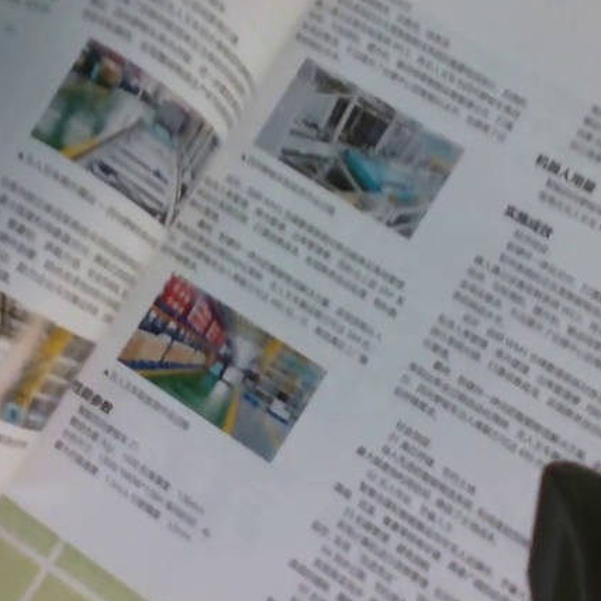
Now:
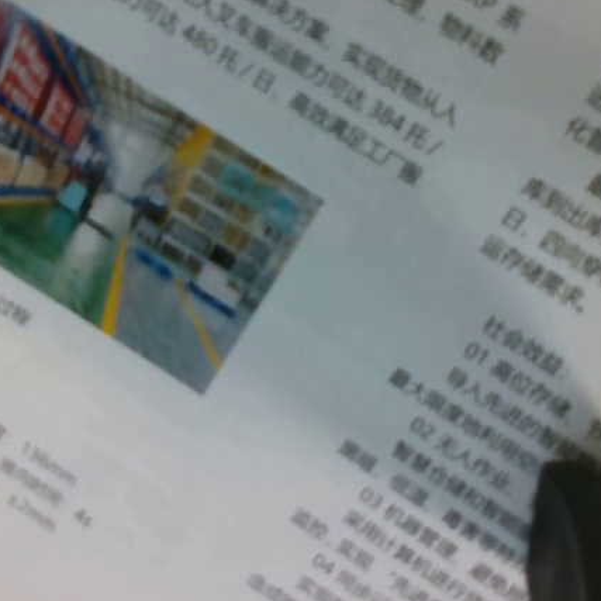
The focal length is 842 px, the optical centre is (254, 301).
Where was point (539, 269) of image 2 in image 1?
[417, 400]
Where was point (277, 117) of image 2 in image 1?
[309, 336]
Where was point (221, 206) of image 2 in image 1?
[283, 373]
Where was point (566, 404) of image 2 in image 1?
[432, 460]
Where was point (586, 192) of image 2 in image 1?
[432, 368]
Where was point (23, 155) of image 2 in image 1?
[196, 350]
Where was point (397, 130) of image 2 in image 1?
[358, 342]
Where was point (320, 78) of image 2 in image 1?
[326, 320]
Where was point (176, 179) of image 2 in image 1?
[263, 361]
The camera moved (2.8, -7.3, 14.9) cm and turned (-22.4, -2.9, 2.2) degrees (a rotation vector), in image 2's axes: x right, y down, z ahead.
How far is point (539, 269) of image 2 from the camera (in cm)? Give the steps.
In image 1: (417, 400)
Lens distortion: small
Without the rotation = (417, 400) rotated by (22.4, 2.9, -2.2) degrees = (466, 56)
Parallax in y = 56 - 269 = -213 px
Pixels from centre = 56 - 301 = -245 px
Depth = (focal length * move down - pixels from centre * move ahead) / parallax = (842 * (-7.3) - (-245) * 14.9) / (-213) = (-6146.6 - (-3650.5)) / (-213) = -2496.1 / (-213) = 11.7 cm
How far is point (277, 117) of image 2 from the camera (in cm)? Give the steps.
In image 1: (309, 336)
Lens distortion: small
Without the rotation = (309, 336) rotated by (22.4, 2.9, -2.2) degrees = (352, -10)
Parallax in y = -10 - 117 = -127 px
Pixels from centre = -10 - 301 = -311 px
Depth = (focal length * move down - pixels from centre * move ahead) / parallax = (842 * (-7.3) - (-311) * 14.9) / (-127) = (-6146.6 - (-4633.9)) / (-127) = -1512.7 / (-127) = 11.9 cm
